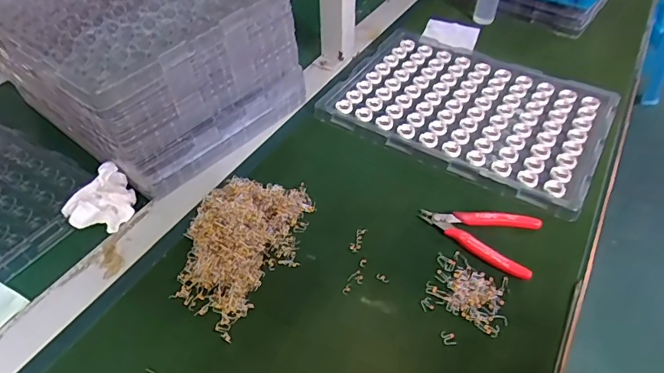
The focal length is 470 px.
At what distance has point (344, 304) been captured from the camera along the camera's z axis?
0.44 metres

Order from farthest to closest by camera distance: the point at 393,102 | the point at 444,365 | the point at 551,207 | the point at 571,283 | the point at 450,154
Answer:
1. the point at 393,102
2. the point at 450,154
3. the point at 551,207
4. the point at 571,283
5. the point at 444,365

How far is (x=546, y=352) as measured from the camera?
0.41 metres

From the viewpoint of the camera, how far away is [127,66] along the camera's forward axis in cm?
46.1

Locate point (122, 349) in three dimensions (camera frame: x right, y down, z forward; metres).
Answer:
(-0.184, 0.143, 0.408)

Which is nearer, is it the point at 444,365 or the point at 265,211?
the point at 444,365

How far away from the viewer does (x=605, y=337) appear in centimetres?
115.2

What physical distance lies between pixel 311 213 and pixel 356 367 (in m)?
0.17

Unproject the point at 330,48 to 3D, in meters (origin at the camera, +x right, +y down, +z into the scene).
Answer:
(-0.002, -0.214, 0.725)

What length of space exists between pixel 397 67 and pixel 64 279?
51.6 centimetres

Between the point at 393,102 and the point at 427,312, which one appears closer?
the point at 427,312

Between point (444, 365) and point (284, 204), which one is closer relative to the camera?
point (444, 365)

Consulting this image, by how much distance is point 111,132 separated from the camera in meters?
0.46

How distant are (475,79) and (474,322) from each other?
384 mm

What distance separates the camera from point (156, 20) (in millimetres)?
524

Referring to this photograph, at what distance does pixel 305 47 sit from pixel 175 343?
50.2 cm

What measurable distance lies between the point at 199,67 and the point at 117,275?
22.9 centimetres

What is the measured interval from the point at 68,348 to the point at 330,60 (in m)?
0.52

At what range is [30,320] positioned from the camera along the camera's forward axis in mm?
430

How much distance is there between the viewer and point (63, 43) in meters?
0.51

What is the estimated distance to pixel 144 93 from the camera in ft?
1.50

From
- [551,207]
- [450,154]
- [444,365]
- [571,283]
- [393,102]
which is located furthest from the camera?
[393,102]

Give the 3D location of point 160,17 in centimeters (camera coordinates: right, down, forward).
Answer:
(-19.4, -19.2, 52.8)
